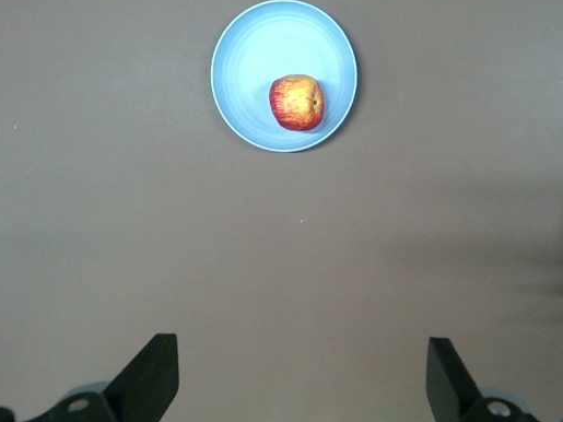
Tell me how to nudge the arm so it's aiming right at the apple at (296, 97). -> For the TCP to aim directly at the apple at (296, 97), the required in-plane correction is 1.3 in left and 6.2 in up.
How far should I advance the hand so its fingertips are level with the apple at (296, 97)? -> The forward offset of the apple at (296, 97) from the gripper's fingertips along the gripper's axis is 14.7 in.
